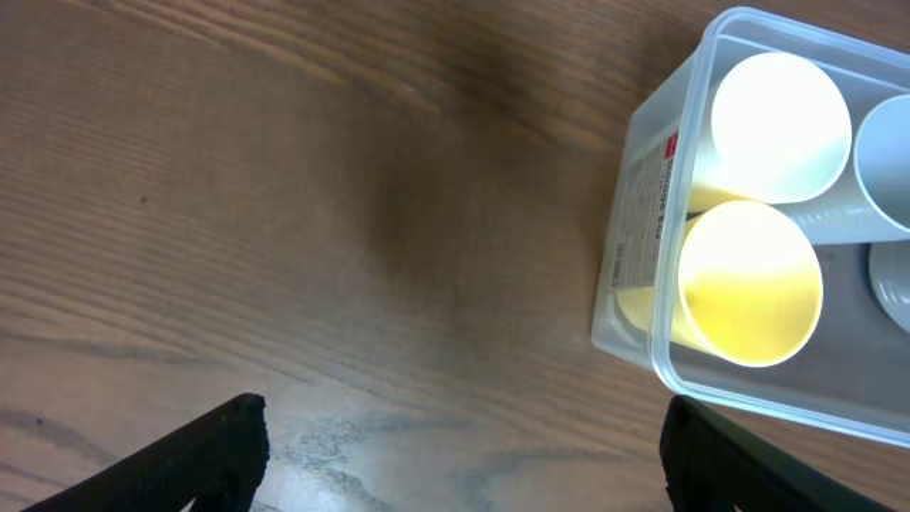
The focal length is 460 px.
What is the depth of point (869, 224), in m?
0.240
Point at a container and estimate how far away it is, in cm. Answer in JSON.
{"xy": [835, 390], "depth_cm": 31.1}
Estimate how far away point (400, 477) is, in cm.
26.8
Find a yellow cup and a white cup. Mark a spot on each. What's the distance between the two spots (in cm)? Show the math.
Yellow cup: at (747, 310), depth ~ 24.3 cm
White cup: at (775, 137), depth ~ 22.8 cm
Difference in the image plane ~ 8.8 cm
Depth difference = 24.3 - 22.8 = 1.5 cm
Distance = sqrt(difference in the image plane**2 + depth difference**2) = sqrt(8.8**2 + 1.5**2) = 8.9 cm
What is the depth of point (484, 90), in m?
0.301
